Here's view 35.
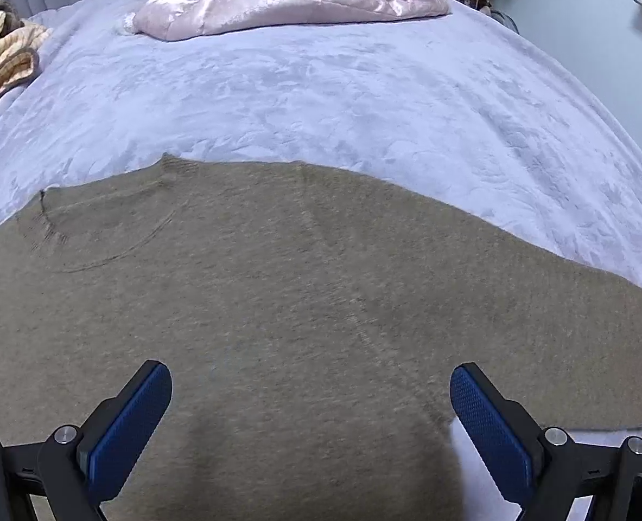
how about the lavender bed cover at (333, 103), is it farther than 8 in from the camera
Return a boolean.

true

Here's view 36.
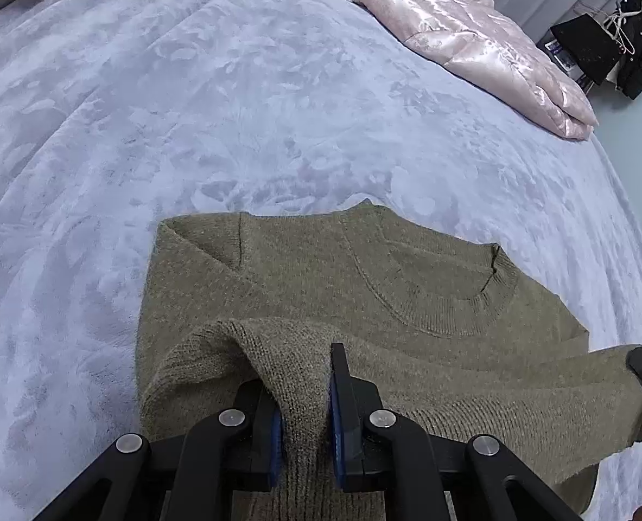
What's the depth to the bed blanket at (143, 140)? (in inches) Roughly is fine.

The bed blanket at (143, 140) is at a depth of 8 in.

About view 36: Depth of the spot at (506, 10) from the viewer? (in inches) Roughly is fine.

The image puts the spot at (506, 10) at a depth of 43 in.

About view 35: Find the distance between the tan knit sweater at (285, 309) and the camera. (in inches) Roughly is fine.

The tan knit sweater at (285, 309) appears at a camera distance of 7 in.

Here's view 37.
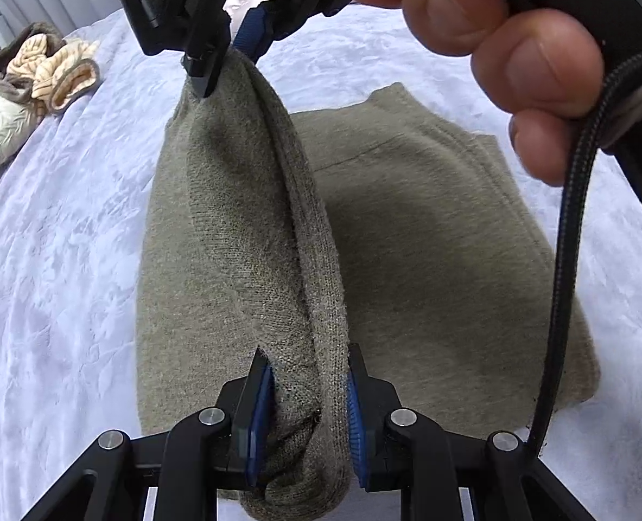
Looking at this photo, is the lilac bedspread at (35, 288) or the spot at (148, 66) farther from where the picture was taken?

Looking at the lilac bedspread at (35, 288) and the spot at (148, 66), the one further back is the spot at (148, 66).

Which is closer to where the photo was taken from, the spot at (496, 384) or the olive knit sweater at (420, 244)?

Of the spot at (496, 384) and the olive knit sweater at (420, 244), the camera is closer to the spot at (496, 384).

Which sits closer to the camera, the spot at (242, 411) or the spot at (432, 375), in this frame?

Between the spot at (432, 375) and the spot at (242, 411), the nearer to the camera turns out to be the spot at (242, 411).

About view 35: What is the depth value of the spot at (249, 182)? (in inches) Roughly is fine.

From where the picture was taken, the spot at (249, 182) is about 9 in away.

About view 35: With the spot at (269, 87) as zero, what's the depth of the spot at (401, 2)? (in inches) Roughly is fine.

The depth gap between the spot at (269, 87) and the farther spot at (401, 2) is 7 in.

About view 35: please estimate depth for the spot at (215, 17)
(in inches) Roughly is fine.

The camera sees the spot at (215, 17) at a depth of 16 in.

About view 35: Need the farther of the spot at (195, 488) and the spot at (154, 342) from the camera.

Of the spot at (195, 488) and the spot at (154, 342), the one sitting further away is the spot at (154, 342).

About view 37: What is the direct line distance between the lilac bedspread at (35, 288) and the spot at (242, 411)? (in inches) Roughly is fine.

The vector from the lilac bedspread at (35, 288) to the spot at (242, 411) has a length of 13 in.

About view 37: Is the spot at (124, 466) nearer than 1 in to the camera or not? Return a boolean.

false

